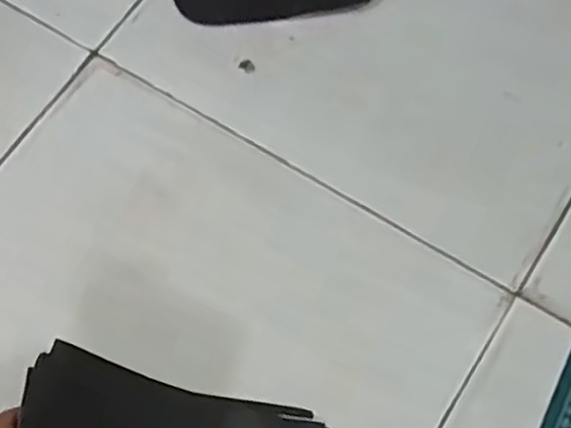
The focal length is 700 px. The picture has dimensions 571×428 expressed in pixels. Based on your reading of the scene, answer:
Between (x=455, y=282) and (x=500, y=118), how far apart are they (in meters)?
0.16

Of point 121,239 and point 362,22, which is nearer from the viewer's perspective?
point 121,239

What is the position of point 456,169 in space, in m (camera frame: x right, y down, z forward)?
(0.137, -0.033, 0.610)

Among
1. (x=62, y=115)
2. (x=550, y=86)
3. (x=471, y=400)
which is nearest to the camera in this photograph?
(x=471, y=400)

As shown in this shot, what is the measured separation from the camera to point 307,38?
25.31 inches

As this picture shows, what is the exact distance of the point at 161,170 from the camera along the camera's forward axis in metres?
0.56

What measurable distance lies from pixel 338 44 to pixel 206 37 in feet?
0.38

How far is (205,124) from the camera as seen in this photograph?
58.9 cm

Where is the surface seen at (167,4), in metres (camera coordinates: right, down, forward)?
(-0.107, -0.184, 0.638)

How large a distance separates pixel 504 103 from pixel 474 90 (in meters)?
0.03

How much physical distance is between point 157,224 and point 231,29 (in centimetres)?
20.2

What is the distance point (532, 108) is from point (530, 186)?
0.07m

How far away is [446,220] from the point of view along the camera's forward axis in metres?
0.59

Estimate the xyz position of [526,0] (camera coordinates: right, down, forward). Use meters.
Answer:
(0.205, -0.182, 0.681)

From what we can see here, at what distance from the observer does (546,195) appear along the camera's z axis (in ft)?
1.97

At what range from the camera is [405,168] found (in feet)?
2.00

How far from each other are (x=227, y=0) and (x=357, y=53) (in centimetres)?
12.4

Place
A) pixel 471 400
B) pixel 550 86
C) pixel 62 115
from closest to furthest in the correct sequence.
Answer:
pixel 471 400
pixel 62 115
pixel 550 86

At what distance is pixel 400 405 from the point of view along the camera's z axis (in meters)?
0.51

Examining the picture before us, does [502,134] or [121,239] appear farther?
[502,134]

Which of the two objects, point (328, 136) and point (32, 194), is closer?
point (32, 194)

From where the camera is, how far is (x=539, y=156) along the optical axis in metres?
0.62

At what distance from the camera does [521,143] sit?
0.62 meters
